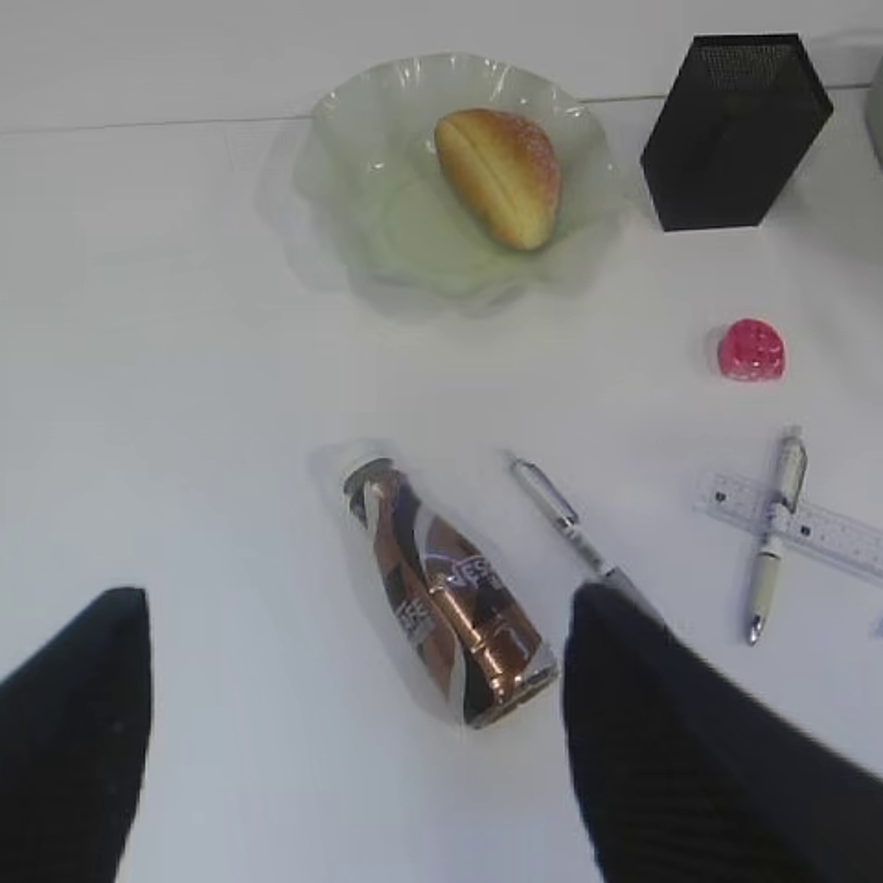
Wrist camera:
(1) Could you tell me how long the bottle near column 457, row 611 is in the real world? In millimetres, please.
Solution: 147 mm
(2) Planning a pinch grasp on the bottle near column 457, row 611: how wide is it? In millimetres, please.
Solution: 54 mm
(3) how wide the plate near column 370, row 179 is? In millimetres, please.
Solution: 211 mm
